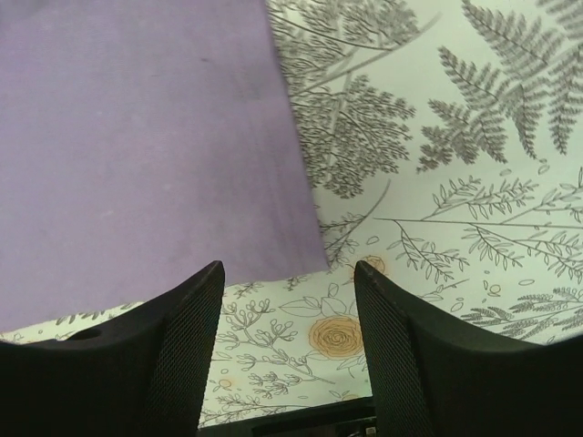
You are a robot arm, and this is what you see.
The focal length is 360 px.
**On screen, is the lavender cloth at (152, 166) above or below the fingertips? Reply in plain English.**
In the photo, the lavender cloth at (152, 166) is above the fingertips.

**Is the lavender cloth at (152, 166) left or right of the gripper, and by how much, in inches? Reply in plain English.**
The side offset from the fingertips to the lavender cloth at (152, 166) works out to 2.7 in to the left.

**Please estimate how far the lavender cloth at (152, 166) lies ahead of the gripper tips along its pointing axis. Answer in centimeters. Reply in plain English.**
Moving straight along its axis, the tool tip reaches the level of the lavender cloth at (152, 166) after 5.6 cm.

